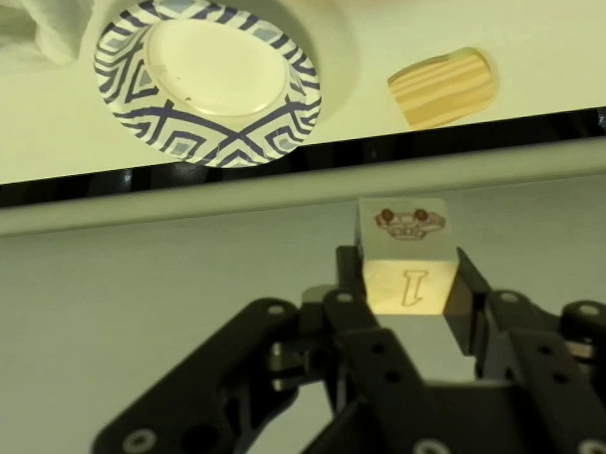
<question>What distance separates the square block located at [409, 287] from the camera (centimeters)?</question>
<answer>15.3 cm</answer>
<question>Find the depth of the wooden mat located at [443, 89]. Use centimeters.</question>
<answer>34.2 cm</answer>
<question>Could you check if the surface at [164, 330] is closer to the camera than 30 cm?</question>
<answer>no</answer>
<question>Checking: how far is the surface at [305, 345] from my camera right now (centimeters)?</question>
<answer>11.8 cm</answer>
<question>Guess how far the surface at [265, 230] is from the lens. Use centimeters.</question>
<answer>47.4 cm</answer>
<question>Compare the depth of the surface at [21, 242] and the surface at [324, 237]. Which is farther?</question>
<answer>the surface at [21, 242]</answer>
<question>Can you tell if the surface at [18, 430] is more than 92 cm away from the camera?</question>
<answer>no</answer>
<question>Checking: how far is the surface at [373, 174] from my camera right now (centimeters)?</question>
<answer>46.2 cm</answer>
